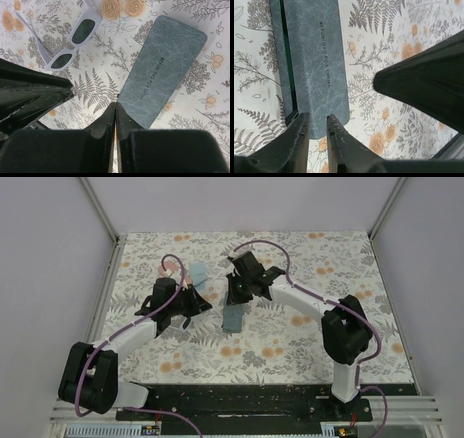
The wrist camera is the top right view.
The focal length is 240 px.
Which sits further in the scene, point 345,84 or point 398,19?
point 398,19

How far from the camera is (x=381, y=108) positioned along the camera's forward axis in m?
0.39

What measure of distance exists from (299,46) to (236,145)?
0.11m

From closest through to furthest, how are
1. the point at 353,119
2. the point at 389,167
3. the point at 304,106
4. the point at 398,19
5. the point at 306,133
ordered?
the point at 389,167
the point at 306,133
the point at 304,106
the point at 353,119
the point at 398,19

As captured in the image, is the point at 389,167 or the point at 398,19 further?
the point at 398,19

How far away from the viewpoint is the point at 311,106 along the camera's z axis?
0.23m

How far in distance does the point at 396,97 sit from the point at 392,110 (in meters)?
0.24

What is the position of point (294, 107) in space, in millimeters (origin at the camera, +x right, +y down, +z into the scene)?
(-54, 21, 232)

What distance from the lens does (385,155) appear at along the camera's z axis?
406 millimetres

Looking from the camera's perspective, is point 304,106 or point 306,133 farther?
point 304,106

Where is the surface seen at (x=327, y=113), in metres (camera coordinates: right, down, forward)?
(-0.022, 0.028, 0.243)

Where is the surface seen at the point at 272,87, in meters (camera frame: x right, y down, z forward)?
(-0.080, 0.001, 0.239)

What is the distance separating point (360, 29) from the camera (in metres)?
0.34

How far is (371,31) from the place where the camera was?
1.186 feet

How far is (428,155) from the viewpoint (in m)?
0.53

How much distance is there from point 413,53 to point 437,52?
0.31m

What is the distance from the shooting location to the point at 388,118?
1.330 ft

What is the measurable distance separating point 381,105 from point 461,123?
22.3cm

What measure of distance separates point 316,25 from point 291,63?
4.4 centimetres

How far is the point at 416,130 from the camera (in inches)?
19.06

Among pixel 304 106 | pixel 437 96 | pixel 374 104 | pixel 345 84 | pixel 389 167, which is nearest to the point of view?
pixel 389 167

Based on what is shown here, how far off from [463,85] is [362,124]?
20.9 cm

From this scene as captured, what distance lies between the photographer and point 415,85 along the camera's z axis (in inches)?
6.76
